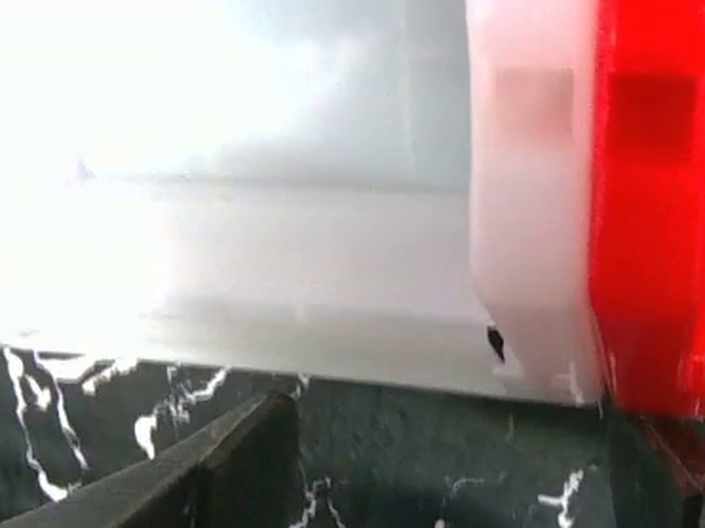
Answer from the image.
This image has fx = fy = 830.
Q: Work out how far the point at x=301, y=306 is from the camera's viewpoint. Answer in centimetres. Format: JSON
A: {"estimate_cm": 17.6}
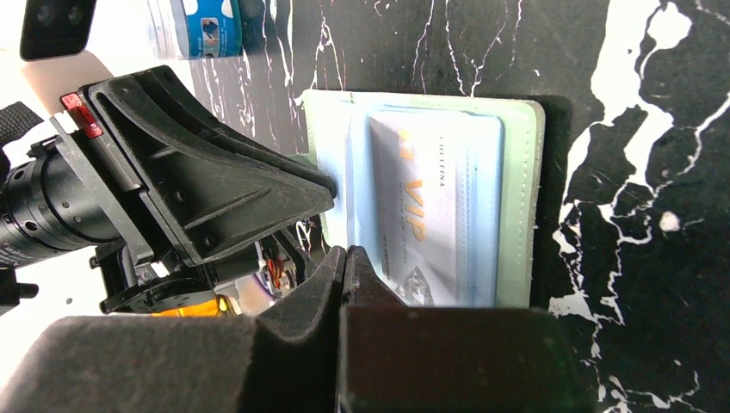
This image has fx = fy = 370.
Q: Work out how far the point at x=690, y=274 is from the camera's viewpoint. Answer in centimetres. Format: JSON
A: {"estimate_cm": 8.7}
